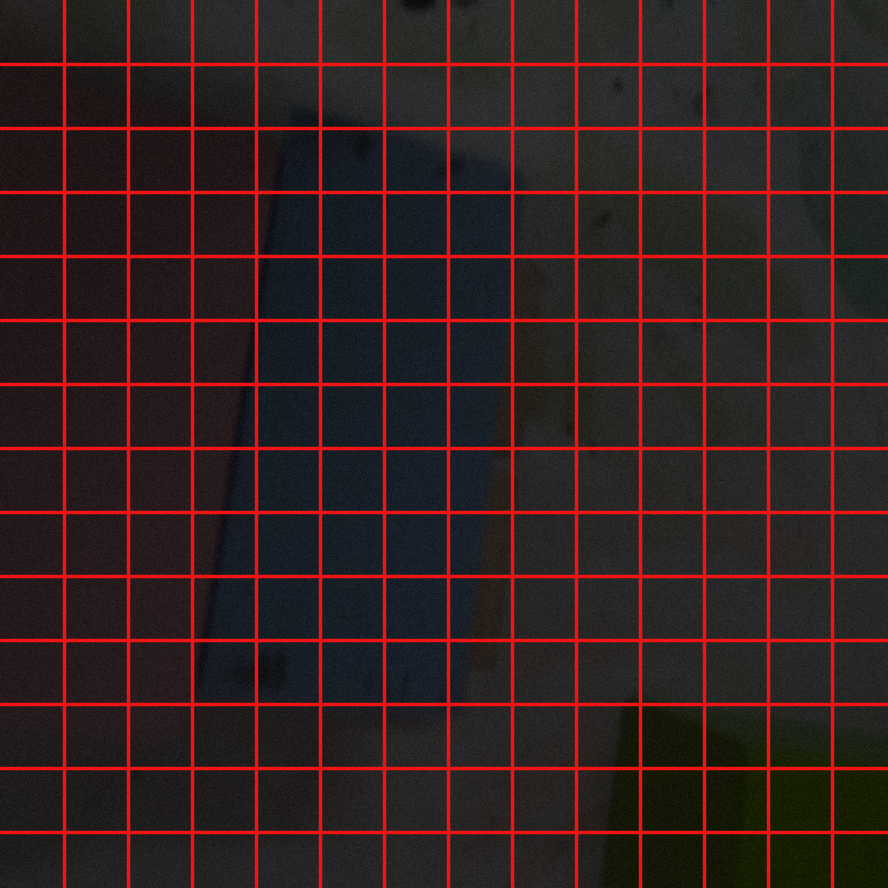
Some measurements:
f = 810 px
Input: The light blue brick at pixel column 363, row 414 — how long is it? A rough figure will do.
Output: 59mm
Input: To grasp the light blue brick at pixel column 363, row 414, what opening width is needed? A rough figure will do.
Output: 28mm
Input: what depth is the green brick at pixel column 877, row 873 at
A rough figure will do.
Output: 104mm
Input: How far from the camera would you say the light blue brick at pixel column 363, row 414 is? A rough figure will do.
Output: 89mm
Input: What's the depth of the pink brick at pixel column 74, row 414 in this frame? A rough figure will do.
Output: 80mm
